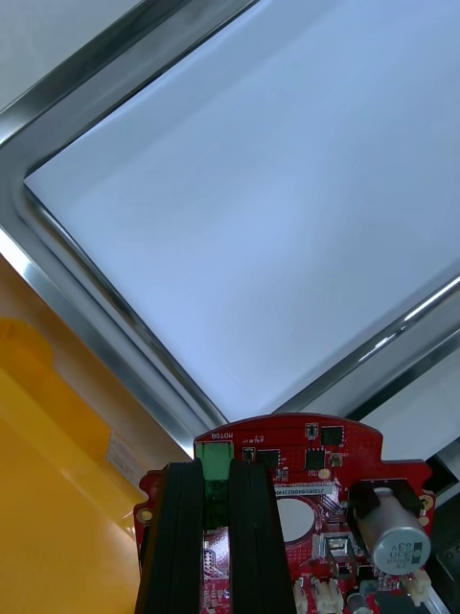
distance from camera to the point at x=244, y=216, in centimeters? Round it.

23

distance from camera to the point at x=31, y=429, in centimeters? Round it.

17

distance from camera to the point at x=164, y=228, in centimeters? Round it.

22

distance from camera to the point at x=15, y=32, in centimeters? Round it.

19

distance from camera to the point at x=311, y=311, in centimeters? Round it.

25

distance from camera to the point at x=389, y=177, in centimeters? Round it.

23

